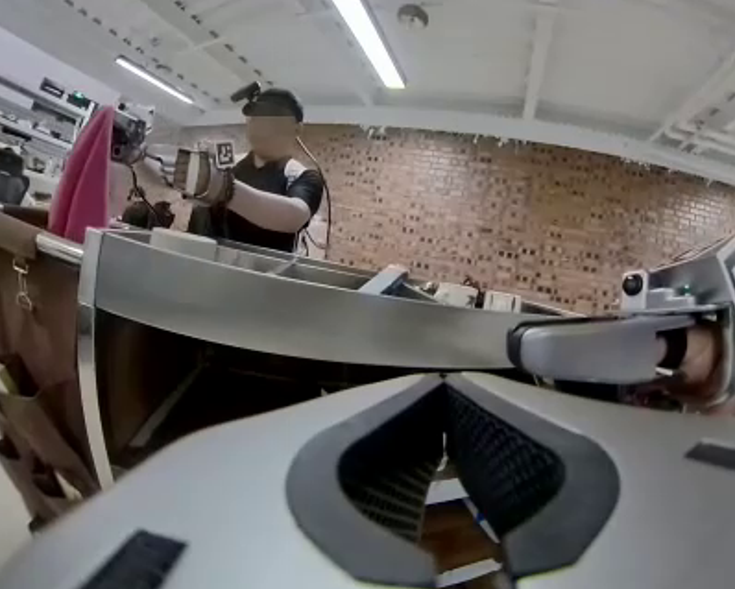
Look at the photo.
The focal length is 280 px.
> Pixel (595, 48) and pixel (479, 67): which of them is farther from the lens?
Pixel (479, 67).
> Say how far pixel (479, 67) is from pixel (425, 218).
Approximately 1.35 metres.
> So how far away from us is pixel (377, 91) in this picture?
Approximately 2.32 metres.
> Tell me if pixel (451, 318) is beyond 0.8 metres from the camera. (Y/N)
N.
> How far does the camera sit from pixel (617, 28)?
Approximately 0.73 metres.
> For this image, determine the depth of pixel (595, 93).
Approximately 1.33 metres.
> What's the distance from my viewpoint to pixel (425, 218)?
Approximately 2.30 metres.
